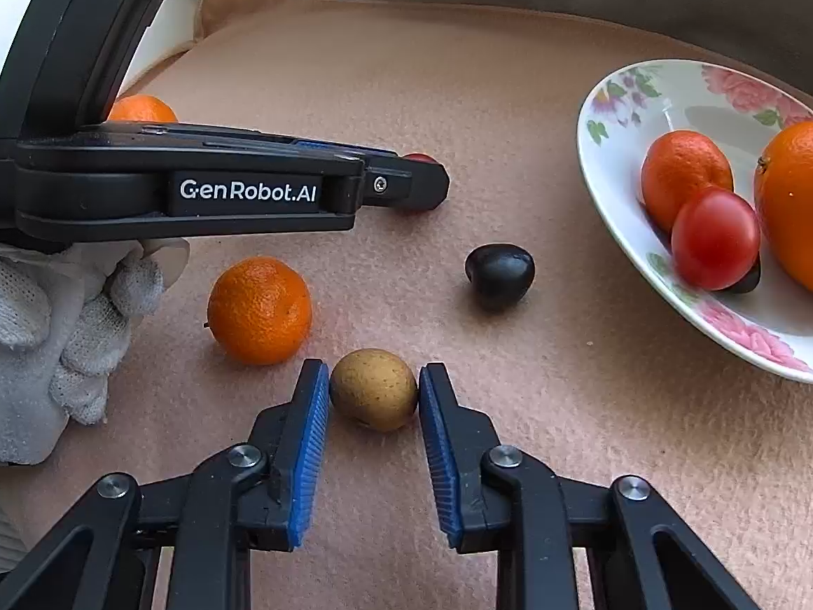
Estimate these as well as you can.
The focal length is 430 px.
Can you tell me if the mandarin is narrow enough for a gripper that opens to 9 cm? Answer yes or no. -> yes
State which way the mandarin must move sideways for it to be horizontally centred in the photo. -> right
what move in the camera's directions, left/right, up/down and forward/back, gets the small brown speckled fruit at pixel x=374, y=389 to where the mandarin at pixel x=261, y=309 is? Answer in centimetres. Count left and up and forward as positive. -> (3.6, 2.0, 1.8)
